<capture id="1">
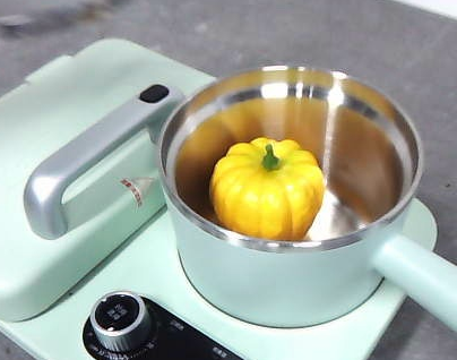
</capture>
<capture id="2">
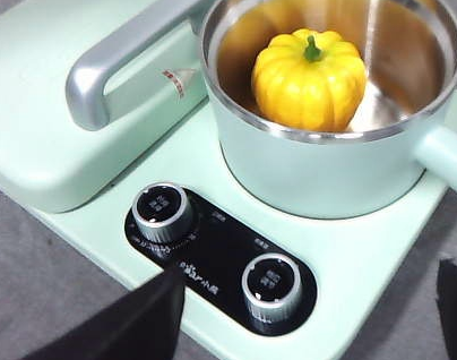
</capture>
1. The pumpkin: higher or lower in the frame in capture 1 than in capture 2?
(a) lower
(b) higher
(a)
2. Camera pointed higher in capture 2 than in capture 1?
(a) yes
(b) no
(b)
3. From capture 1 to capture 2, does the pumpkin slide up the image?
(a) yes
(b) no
(a)
